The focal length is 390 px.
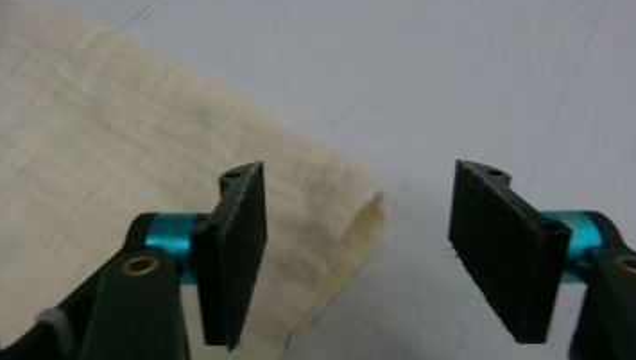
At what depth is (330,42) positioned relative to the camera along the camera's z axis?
18.7 centimetres

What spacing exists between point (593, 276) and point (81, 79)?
0.21 meters

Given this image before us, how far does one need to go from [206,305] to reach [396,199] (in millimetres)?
90

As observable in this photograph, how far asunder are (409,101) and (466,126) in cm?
2.6

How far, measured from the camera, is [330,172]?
117mm

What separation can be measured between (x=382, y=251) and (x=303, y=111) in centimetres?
6.9

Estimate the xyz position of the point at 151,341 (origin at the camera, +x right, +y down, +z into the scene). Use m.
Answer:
(-0.022, 0.021, 0.050)

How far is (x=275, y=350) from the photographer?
0.12 m

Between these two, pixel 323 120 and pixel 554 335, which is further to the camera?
pixel 323 120

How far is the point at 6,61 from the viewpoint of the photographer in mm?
196

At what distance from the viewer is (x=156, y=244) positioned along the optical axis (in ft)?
0.24

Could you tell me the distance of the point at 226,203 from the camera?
0.08 m

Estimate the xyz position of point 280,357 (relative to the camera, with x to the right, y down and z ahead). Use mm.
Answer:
(-12, 55, 120)

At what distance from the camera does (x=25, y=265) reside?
0.14 metres

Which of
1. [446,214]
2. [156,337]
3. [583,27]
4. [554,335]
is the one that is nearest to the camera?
[156,337]

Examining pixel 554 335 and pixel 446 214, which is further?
pixel 446 214

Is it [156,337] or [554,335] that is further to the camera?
[554,335]

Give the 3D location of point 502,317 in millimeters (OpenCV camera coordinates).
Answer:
(38, 28, 80)

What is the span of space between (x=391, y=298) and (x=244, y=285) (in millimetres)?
62

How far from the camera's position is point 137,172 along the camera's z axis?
0.16m

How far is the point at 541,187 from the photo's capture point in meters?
0.14

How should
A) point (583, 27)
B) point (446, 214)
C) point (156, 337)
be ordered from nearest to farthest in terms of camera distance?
point (156, 337) < point (446, 214) < point (583, 27)
